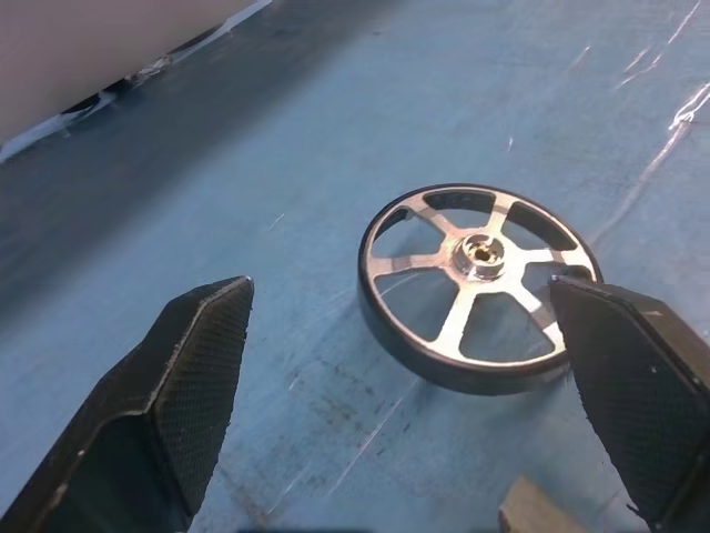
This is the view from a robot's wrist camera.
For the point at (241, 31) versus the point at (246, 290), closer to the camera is the point at (246, 290).
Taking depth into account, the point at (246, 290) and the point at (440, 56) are 10.6 inches apart.
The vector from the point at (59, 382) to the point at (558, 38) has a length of 13.7 inches.
